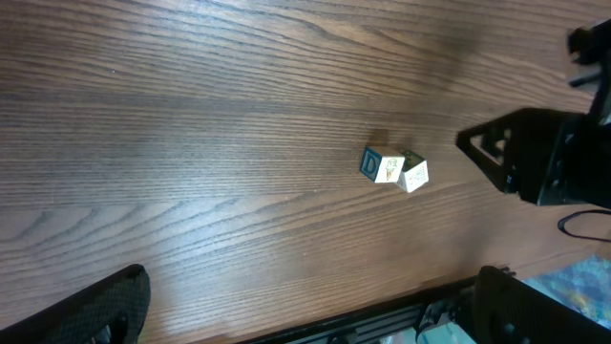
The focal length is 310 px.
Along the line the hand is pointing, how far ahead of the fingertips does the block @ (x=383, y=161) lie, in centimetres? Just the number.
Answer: 20.9
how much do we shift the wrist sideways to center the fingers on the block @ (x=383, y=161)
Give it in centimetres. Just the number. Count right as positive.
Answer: 7.6
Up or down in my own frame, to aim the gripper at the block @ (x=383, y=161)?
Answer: down
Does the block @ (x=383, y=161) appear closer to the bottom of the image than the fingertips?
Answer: no
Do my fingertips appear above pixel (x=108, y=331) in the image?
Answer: yes
